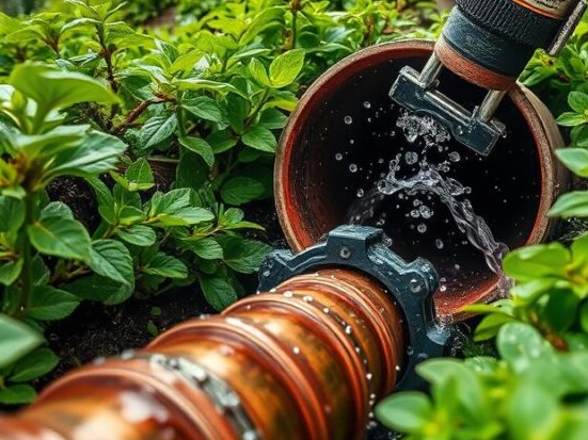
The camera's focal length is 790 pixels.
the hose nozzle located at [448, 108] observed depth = 0.564 m
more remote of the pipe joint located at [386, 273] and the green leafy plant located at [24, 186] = The pipe joint
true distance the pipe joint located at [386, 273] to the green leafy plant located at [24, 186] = 0.211 m
